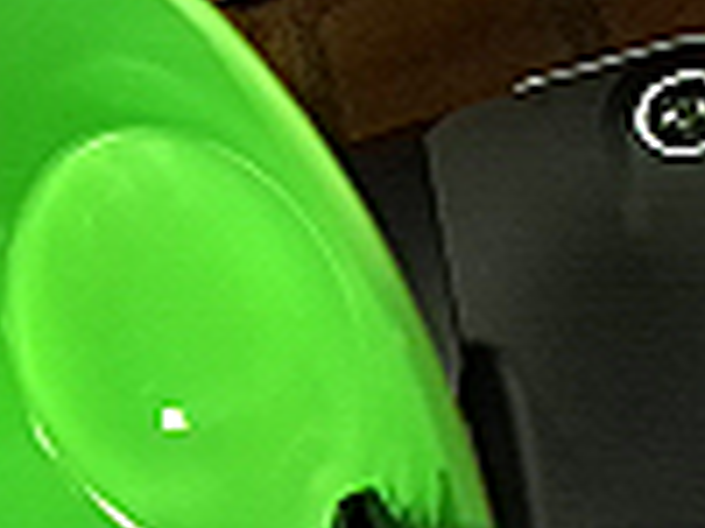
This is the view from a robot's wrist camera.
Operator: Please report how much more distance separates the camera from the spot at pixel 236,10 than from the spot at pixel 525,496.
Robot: 42.8 cm
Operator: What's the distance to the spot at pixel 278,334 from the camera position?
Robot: 15.0 cm
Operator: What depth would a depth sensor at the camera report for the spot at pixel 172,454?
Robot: 16.7 cm
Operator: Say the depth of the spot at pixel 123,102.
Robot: 14.2 cm
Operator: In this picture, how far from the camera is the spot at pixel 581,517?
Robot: 47.4 cm
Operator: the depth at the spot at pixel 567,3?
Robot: 72.2 cm
